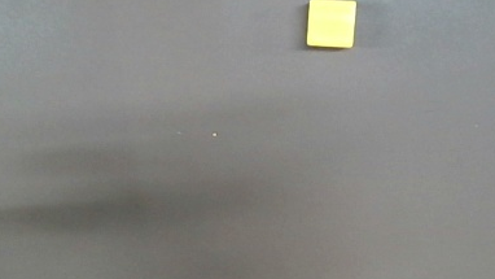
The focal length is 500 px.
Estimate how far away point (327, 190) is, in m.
0.622
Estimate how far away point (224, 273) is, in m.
0.661
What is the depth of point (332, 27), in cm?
54.0
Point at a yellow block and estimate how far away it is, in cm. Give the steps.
Location: (331, 27)
Opposite edges: (330, 47), (332, 0)
Apparent size = √((332 - 330)² + (47 - 0)²) = 47 px
Actual size ≈ 4.9 cm
Depth = focal length · actual size / apparent size = 500 · 4.9 / 47 = 52.1 cm
